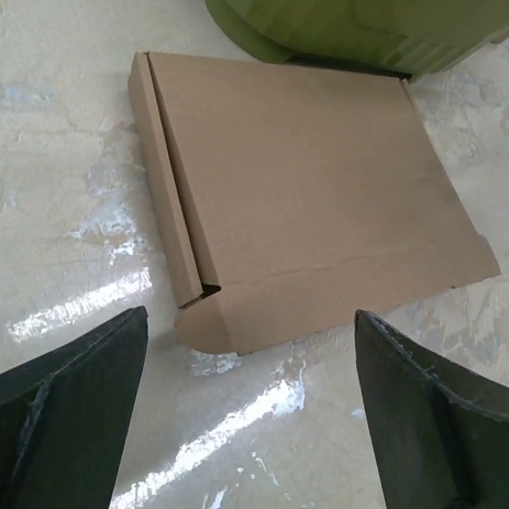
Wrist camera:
[request] If you want to line up with the olive-green plastic bin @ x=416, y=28, is it a left or a right move?
[reply] Right
[request] In the left-right direction, how far is the box @ x=308, y=207 from the fingers?
[reply] Right 28 mm
[request] 59 mm forward along the gripper axis — would that still leave it short of the box @ x=308, y=207? Answer yes or no.
[reply] Yes
